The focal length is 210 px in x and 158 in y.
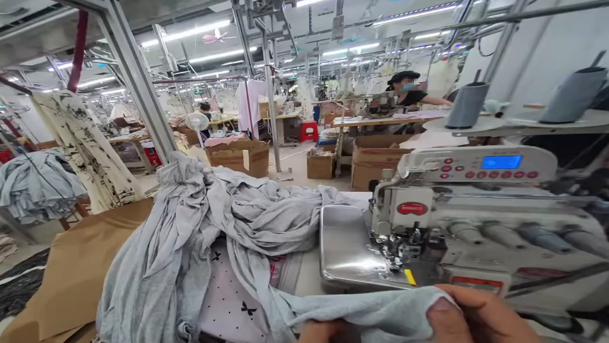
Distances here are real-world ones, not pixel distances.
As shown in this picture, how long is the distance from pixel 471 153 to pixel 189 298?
544 mm

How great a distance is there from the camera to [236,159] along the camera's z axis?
200.8 cm

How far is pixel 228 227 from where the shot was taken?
44.0 centimetres

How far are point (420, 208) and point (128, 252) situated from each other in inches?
21.18

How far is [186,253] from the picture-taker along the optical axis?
0.409 m

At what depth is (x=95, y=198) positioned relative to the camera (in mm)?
468

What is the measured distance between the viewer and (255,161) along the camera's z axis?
215.2cm

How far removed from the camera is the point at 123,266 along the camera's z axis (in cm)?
32.6

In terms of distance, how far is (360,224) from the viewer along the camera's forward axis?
1.501 ft

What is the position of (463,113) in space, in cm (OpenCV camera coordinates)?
(31.8, -16.0, 55.6)

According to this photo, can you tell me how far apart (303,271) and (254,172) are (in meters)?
1.871

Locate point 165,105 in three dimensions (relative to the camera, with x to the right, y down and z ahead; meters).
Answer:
(-3.498, -2.288, 4.734)

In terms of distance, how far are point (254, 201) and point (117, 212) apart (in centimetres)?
52.7

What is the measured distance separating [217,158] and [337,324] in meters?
2.082

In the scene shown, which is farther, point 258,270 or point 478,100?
point 478,100

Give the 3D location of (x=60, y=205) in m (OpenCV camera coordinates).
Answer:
(-1.865, 0.337, 1.168)

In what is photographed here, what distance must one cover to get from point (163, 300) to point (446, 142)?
2.371m

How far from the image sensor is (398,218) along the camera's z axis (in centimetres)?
32.7

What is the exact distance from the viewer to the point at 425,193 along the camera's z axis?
1.054 ft
